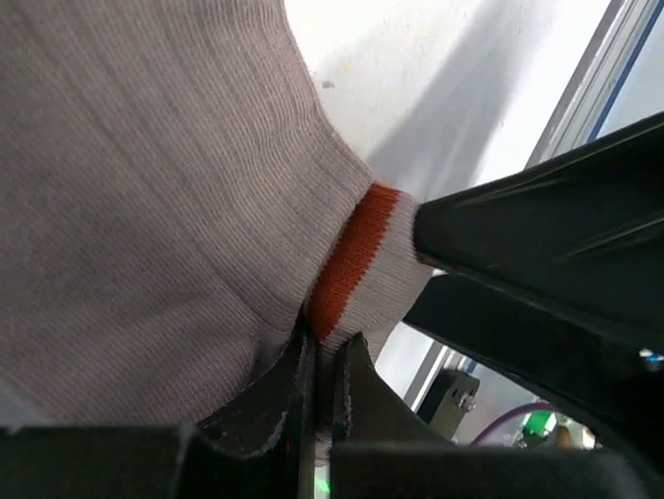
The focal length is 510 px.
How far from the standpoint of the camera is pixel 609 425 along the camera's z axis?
15.6cm

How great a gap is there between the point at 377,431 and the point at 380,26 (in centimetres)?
10.0

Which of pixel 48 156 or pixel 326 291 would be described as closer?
pixel 48 156

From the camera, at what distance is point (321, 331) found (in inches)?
5.17

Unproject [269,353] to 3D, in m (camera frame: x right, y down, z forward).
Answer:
(-0.016, 0.026, 0.129)

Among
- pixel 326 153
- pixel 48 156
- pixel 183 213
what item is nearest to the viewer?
pixel 48 156

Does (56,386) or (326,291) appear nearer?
(56,386)

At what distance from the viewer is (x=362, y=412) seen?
84 millimetres

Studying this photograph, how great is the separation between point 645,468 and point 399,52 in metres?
0.15

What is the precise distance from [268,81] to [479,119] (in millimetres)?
118

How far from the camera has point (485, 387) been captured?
0.38 m

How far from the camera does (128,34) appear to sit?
8.0 cm

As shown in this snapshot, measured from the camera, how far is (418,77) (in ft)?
0.50

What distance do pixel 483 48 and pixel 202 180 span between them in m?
0.12

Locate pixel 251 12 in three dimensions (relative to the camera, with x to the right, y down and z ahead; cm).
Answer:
(-1.5, -4.3, 9.5)

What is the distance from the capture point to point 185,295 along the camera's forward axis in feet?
0.35

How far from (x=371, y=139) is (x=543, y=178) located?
0.05 metres

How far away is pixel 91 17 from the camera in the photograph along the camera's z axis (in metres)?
0.07

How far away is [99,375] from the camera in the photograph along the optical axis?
98mm

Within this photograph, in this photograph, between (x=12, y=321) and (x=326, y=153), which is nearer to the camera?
(x=12, y=321)

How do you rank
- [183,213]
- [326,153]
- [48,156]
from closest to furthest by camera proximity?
[48,156], [183,213], [326,153]

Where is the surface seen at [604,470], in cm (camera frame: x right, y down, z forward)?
(1.8, 1.4, 3.1)

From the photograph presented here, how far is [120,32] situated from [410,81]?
9.1 cm
